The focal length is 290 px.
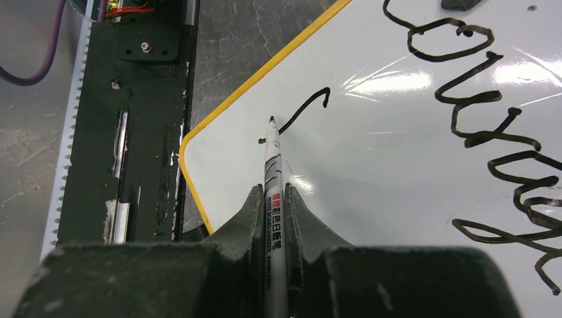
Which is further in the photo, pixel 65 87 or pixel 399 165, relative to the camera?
pixel 65 87

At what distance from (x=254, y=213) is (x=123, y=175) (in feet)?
0.81

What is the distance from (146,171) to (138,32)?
159 mm

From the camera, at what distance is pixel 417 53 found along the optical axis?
14.4 cm

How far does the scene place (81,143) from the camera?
299mm

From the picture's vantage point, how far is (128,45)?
318 millimetres

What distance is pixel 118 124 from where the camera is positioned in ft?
0.99

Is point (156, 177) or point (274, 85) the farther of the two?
point (156, 177)

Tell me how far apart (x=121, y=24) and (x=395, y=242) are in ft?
1.17

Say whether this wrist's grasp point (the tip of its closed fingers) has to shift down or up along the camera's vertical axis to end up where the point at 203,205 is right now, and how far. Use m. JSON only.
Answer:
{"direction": "down", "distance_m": 0.025}

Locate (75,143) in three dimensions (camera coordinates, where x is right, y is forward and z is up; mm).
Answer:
(-215, 299, 17)

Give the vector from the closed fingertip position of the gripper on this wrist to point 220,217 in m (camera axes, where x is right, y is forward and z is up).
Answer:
(-0.050, 0.102, -0.034)

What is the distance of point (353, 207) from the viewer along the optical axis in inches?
6.92

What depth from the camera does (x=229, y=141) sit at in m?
0.23

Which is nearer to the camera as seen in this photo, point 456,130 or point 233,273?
point 233,273

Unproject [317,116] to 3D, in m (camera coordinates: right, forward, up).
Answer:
(0.024, 0.180, 0.027)

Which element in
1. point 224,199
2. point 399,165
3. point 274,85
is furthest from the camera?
point 224,199

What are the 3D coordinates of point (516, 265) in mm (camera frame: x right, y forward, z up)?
(111, 133, -50)

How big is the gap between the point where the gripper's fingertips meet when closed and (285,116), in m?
0.06

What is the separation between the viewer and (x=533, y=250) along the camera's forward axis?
129 mm

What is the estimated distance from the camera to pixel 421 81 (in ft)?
0.47

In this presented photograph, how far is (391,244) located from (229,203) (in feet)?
0.43

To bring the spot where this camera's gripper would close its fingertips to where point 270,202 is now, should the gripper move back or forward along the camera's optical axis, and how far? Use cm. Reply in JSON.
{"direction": "back", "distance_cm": 3.3}

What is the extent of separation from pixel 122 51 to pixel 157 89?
0.195 ft

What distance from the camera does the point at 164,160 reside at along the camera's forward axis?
0.986 feet

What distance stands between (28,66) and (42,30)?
0.05 meters

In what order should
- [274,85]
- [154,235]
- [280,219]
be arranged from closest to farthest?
[280,219], [274,85], [154,235]
